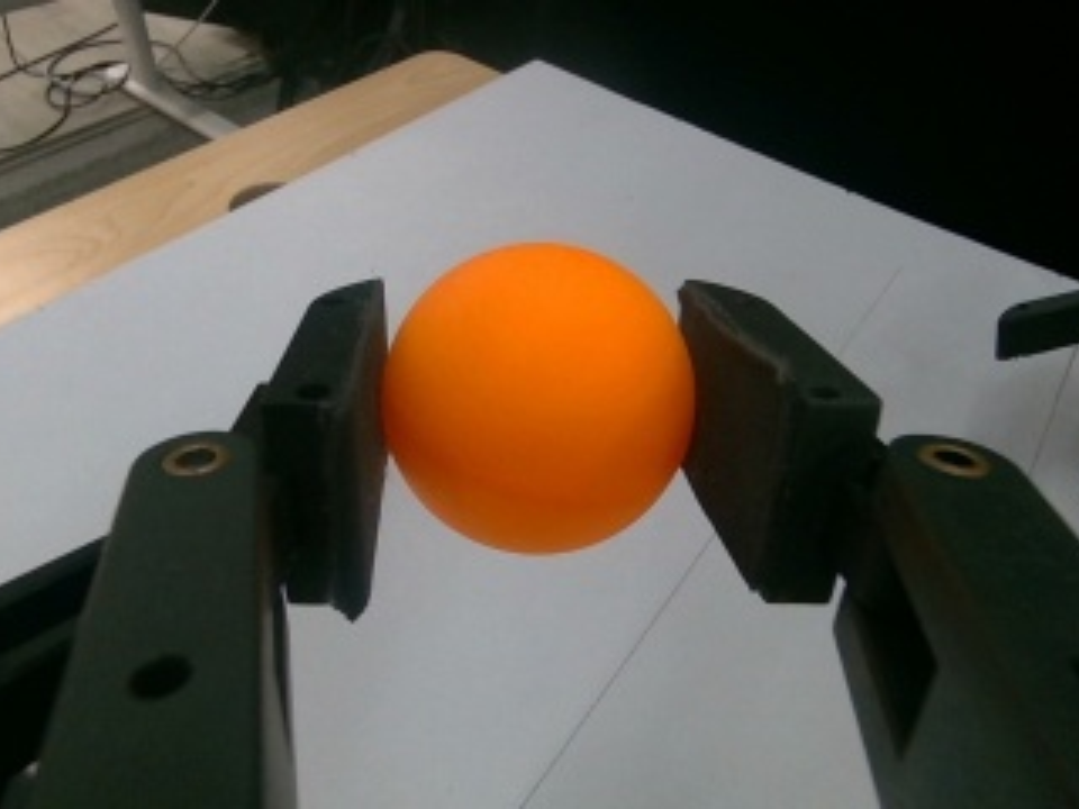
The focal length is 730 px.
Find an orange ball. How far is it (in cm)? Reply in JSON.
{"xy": [537, 385], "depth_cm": 9.6}
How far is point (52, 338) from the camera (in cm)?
32.5
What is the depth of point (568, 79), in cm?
53.9
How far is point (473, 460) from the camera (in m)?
0.099
